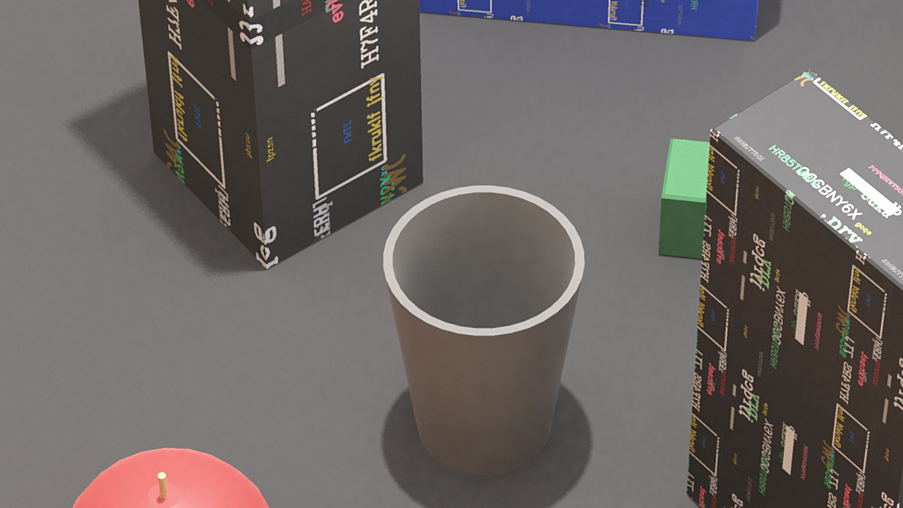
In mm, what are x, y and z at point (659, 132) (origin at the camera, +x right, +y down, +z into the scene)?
(76, -45, 1311)

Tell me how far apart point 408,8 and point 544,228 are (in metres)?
0.101

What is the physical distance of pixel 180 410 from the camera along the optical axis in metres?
1.224

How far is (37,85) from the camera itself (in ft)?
4.361

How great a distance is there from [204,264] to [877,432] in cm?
29.5

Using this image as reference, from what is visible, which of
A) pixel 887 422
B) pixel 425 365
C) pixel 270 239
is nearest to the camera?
pixel 887 422

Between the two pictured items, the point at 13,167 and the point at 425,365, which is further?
the point at 13,167

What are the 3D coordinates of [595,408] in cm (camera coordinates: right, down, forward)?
(5.0, 5.3, 122.3)

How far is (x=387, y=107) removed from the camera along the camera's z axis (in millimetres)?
1252

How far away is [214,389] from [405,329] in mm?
103

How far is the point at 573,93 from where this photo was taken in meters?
1.324

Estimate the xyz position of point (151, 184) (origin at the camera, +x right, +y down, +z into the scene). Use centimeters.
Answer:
(-10.9, -2.5, 129.5)

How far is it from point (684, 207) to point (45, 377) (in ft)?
0.757

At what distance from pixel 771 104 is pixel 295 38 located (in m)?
0.195

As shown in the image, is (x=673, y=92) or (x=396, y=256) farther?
(x=673, y=92)

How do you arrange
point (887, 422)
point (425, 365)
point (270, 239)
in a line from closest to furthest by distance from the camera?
point (887, 422)
point (425, 365)
point (270, 239)

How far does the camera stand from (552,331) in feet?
3.769

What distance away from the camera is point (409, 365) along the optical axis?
117.5cm

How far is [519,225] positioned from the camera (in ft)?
3.880

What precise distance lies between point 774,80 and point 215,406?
0.836ft

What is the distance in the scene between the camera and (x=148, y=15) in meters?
1.246

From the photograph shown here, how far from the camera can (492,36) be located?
1345 millimetres

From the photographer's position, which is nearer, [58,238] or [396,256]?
[396,256]
